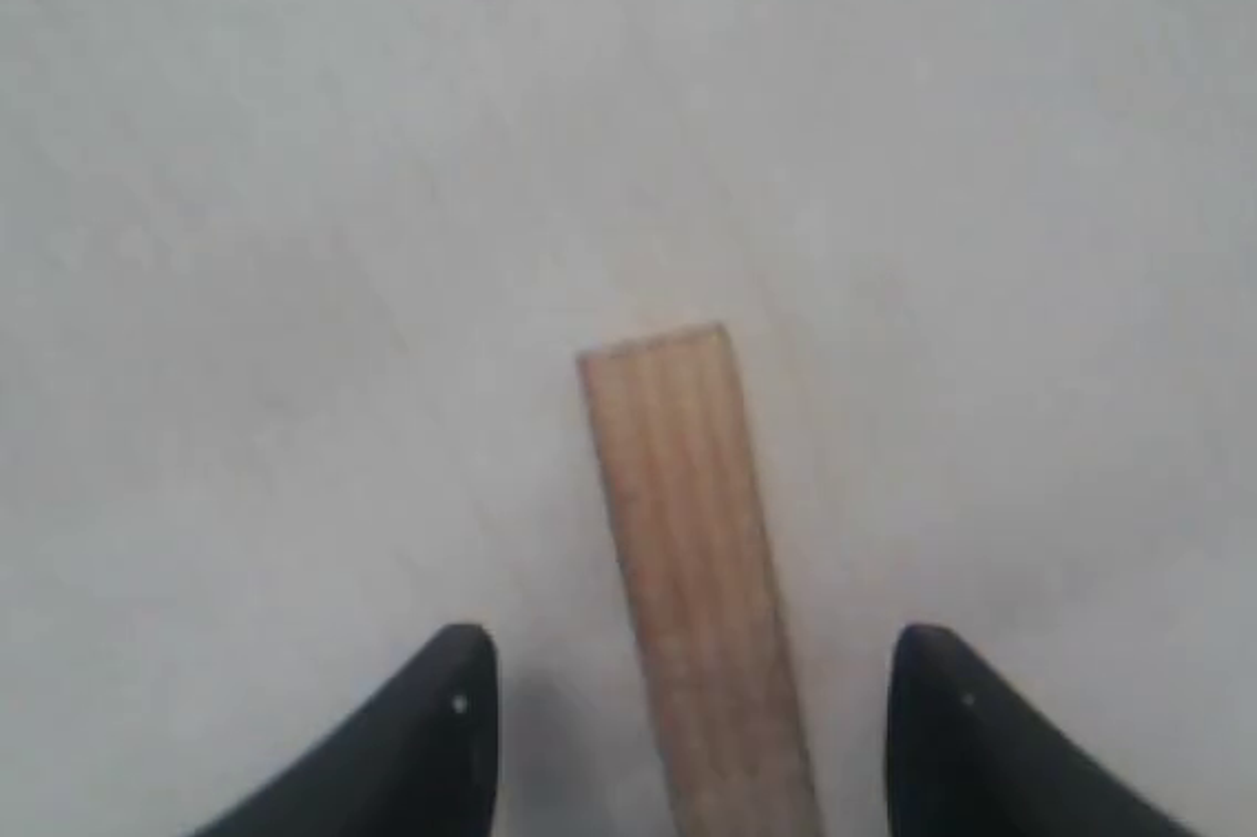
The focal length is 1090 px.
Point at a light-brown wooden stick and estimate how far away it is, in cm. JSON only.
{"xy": [667, 397], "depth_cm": 13.0}
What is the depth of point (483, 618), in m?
0.136
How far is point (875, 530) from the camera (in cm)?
13.6
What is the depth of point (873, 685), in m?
0.140
